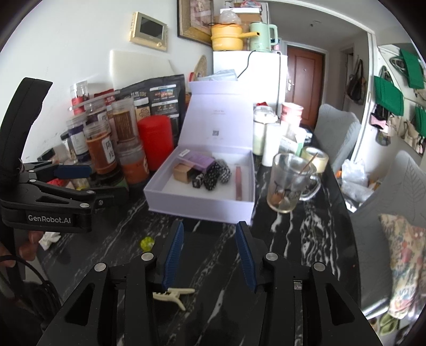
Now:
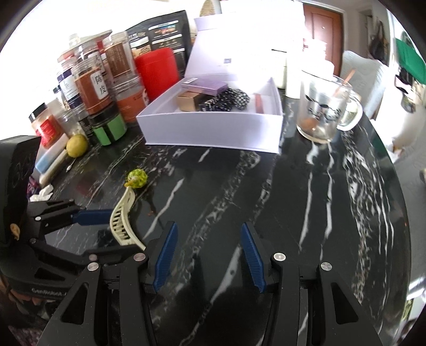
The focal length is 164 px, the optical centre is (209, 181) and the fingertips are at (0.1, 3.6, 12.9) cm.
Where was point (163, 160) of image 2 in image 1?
[165, 227]
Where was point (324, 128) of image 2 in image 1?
[289, 200]
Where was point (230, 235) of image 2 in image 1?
[217, 283]
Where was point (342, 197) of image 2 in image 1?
[295, 254]
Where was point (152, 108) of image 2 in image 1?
[153, 180]
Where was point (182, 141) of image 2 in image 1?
[179, 212]
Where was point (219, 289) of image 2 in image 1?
[211, 316]
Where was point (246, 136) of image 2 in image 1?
[227, 214]
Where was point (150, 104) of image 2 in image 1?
[152, 177]
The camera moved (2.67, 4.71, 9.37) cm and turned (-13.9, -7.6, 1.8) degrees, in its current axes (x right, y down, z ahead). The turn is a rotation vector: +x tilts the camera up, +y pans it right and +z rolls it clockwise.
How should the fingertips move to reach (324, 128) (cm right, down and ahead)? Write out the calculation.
Match in image 1: (289, 200)
Lens distortion: too large to triangulate
Depth ≈ 19.4 cm
Right of the camera ≈ 17.4 cm
Down from the camera ≈ -8.1 cm
Offset = (right, down, depth) − fingertips = (17.4, -8.1, 19.4) − (0.1, 3.6, 12.9) = (17.3, -11.7, 6.5) cm
If I closed now, would that point be between the fingertips? no
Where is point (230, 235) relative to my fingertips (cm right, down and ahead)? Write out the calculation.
Match in image 1: (217, 283)
Lens distortion: too large to triangulate
Depth ≈ 15.3 cm
Right of the camera ≈ 2.1 cm
Down from the camera ≈ 5.3 cm
Offset = (right, down, depth) − fingertips = (2.1, 5.3, 15.3) − (0.1, 3.6, 12.9) = (2.0, 1.7, 2.4) cm
If I closed now, would that point be between the fingertips? no
